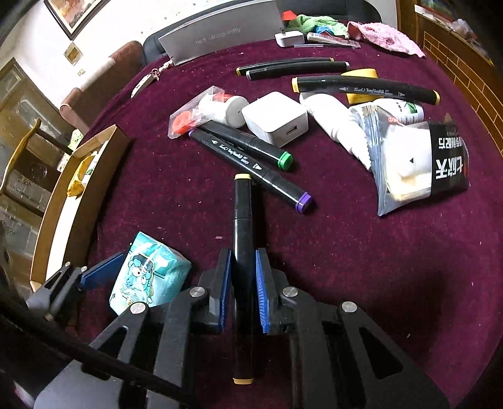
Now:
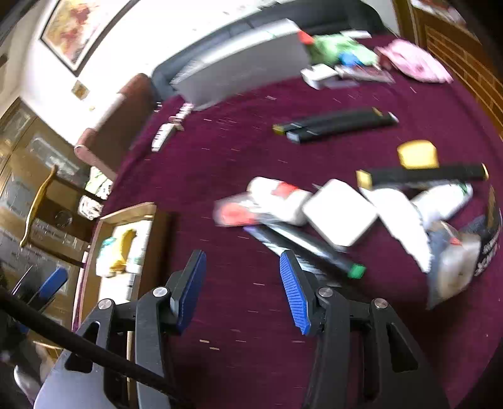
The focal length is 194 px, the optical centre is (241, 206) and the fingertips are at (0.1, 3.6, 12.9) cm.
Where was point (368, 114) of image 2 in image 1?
[323, 60]
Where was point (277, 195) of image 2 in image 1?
[217, 100]
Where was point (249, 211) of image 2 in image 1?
[191, 114]
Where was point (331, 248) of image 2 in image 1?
[263, 142]
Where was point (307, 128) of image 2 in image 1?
[263, 67]
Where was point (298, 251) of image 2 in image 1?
[230, 144]
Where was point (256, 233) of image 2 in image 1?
[196, 135]
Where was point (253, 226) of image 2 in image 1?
[195, 129]
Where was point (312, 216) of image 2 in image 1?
[247, 114]
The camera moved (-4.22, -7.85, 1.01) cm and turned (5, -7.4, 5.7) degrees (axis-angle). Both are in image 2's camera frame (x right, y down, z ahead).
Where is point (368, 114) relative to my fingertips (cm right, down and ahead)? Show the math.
Same point in image 1: (323, 60)
Lens distortion: too large to triangulate
Depth ≈ 18.3 cm
Right of the camera ≈ 15.8 cm
Down from the camera ≈ -11.5 cm
Offset = (right, down, depth) - fingertips = (15.8, -11.5, 18.3) - (0.1, 3.6, 12.9) = (15.7, -15.1, 5.4) cm
Between the fingers? no
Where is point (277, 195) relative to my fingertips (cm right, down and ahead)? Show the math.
Same point in image 1: (217, 100)
Lens distortion: too large to triangulate
Depth ≈ 17.3 cm
Right of the camera = (x - centre x) × depth / focal length = (277 - 241) × 17.3 / 194 = 3.2 cm
Down from the camera = (y - centre y) × depth / focal length = (195 - 206) × 17.3 / 194 = -1.0 cm
Offset = (right, down, depth) - fingertips = (3.2, -1.0, 17.3) - (0.1, 3.6, 12.9) = (3.1, -4.6, 4.4) cm
Between the fingers? no
